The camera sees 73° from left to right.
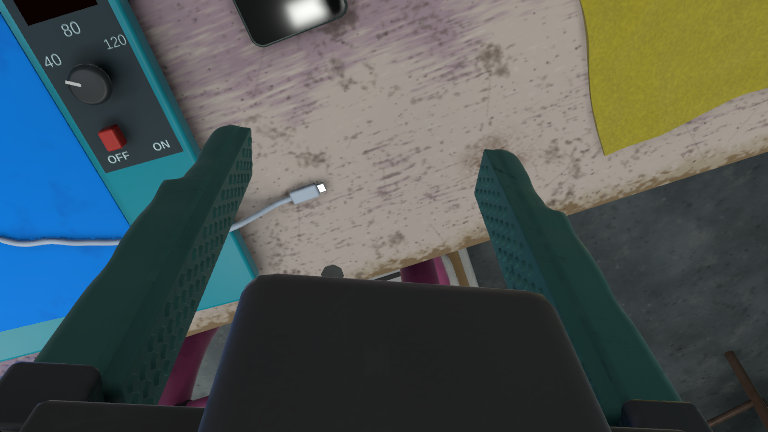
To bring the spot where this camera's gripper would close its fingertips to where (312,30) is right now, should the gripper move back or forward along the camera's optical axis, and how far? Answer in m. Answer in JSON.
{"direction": "forward", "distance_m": 0.208}

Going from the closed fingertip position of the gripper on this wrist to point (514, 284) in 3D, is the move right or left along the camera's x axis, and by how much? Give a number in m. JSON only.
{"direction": "right", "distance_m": 0.038}

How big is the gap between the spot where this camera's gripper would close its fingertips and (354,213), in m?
0.288

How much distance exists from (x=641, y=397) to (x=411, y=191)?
36.8cm

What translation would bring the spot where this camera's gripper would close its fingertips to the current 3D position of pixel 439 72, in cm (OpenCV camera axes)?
(4.8, -9.3, 23.0)

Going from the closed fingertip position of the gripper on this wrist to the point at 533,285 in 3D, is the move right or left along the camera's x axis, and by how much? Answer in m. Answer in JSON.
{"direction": "right", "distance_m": 0.038}

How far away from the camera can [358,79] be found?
0.396 metres

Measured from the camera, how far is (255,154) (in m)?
0.421

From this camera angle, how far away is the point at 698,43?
0.398 m

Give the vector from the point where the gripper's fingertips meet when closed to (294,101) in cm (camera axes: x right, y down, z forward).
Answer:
(-6.4, -7.1, 23.3)

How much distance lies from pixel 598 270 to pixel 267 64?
1.077 feet

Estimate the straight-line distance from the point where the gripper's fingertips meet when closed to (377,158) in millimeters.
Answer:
264

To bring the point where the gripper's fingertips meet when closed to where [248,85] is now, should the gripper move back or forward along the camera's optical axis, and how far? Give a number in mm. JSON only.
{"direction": "forward", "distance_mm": 225}

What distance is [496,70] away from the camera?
40.0 cm

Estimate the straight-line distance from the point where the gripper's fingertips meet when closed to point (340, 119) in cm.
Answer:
25.2

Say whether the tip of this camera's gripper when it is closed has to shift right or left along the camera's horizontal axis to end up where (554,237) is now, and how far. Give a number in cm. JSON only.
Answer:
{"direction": "right", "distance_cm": 4.6}

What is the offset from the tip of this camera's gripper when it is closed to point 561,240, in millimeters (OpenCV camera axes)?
(47, 23, -46)

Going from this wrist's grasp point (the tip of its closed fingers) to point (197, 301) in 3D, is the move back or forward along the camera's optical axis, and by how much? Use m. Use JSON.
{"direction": "back", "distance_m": 0.054}

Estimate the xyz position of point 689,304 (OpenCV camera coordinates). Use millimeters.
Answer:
(912, 264, 1545)

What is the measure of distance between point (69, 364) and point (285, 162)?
360mm
